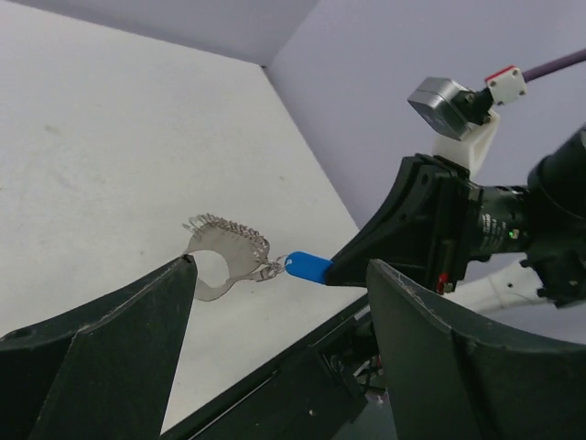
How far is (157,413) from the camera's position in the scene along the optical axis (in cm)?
11.1

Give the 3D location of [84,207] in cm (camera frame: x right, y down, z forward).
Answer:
(-28.0, -2.2, 48.5)

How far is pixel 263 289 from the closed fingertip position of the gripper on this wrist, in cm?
48.3

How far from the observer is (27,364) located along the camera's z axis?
57 mm

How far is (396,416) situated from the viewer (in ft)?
0.35

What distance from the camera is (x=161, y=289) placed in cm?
11.4

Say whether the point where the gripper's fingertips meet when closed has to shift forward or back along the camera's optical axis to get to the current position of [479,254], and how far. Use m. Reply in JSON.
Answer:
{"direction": "forward", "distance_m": 0.130}

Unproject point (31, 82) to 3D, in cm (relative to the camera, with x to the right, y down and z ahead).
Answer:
(-38.5, -20.9, 52.7)

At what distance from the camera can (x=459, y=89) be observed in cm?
23.5

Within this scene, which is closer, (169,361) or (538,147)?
(169,361)

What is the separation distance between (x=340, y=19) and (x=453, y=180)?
836 millimetres

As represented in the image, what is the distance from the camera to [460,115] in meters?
0.24

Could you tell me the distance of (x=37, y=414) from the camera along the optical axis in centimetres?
6.2

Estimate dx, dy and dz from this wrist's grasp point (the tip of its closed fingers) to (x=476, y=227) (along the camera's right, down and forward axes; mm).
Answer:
(140, -14, 110)

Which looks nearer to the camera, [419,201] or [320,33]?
[419,201]

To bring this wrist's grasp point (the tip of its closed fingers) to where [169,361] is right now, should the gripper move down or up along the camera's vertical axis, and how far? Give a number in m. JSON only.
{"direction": "down", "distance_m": 0.030}

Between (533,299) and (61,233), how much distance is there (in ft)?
2.11

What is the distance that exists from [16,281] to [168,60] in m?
0.56

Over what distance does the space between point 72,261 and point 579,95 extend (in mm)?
887

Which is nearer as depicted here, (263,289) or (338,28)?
(263,289)

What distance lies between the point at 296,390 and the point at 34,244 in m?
0.42

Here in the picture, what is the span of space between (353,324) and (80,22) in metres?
0.76

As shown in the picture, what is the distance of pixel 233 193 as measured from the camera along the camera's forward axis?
0.69m

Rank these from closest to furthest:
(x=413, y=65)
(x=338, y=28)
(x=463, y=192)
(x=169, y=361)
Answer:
(x=169, y=361) → (x=463, y=192) → (x=413, y=65) → (x=338, y=28)

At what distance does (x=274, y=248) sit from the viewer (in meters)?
0.69

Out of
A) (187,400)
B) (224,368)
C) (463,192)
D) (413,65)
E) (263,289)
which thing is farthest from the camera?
(413,65)

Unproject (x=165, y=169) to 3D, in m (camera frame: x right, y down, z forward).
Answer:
(-0.214, -0.093, 0.610)
